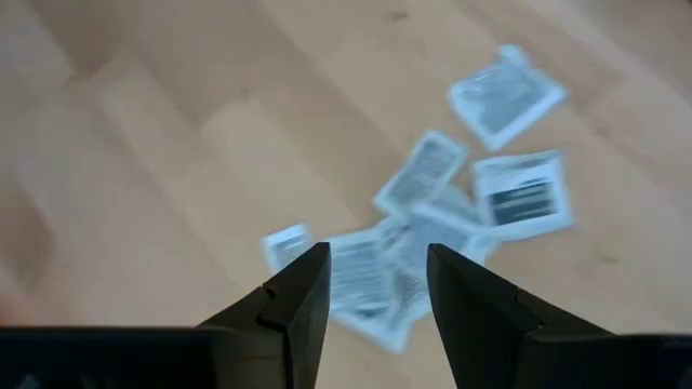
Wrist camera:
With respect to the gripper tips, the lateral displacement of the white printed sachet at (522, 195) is 8.9 cm to the right.
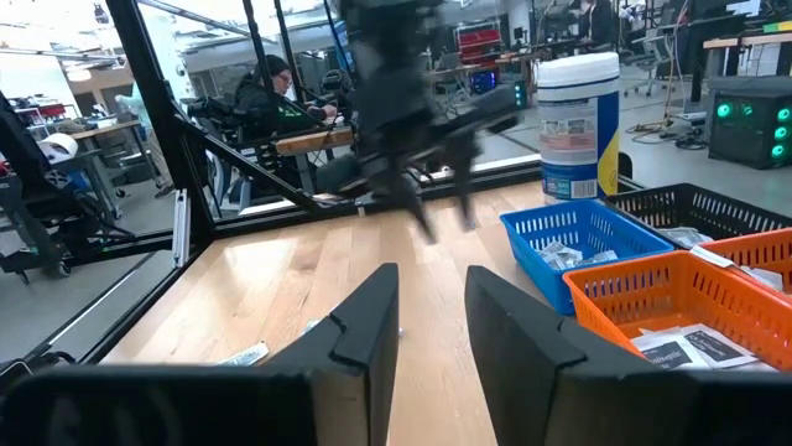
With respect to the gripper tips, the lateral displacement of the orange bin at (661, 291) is 23.1 cm to the right.
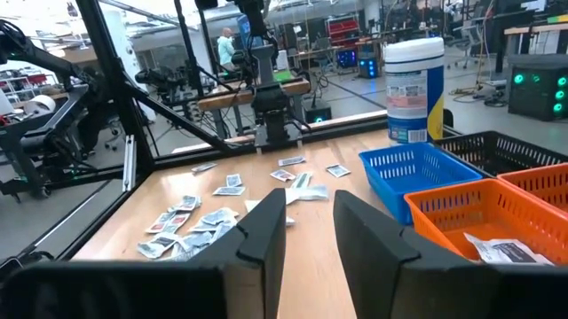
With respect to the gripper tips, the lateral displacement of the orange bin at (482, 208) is 23.5 cm to the right.
